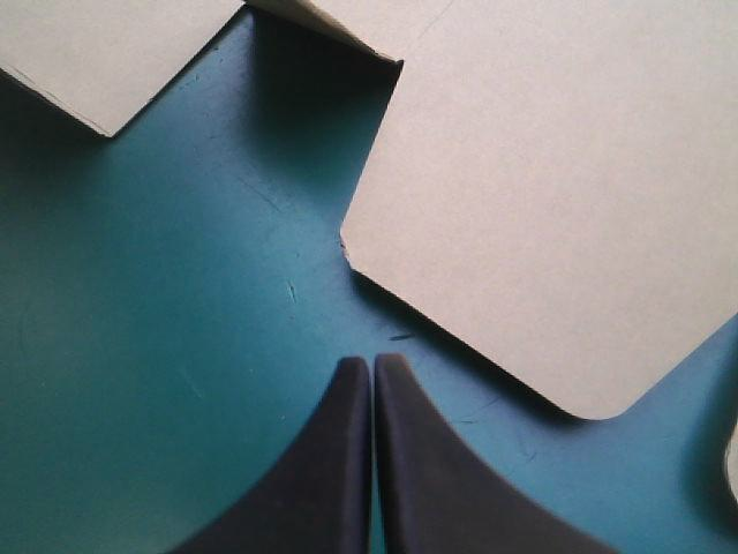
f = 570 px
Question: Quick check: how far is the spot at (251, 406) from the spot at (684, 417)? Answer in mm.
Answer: 164 mm.

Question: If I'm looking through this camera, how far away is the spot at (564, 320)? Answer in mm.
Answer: 227 mm.

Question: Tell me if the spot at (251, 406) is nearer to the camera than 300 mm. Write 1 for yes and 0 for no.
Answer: 1

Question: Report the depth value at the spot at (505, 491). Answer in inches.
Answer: 2.8 in.

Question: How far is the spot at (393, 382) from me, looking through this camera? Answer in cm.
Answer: 10.2 cm.

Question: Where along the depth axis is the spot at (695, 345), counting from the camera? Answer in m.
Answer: 0.221 m.

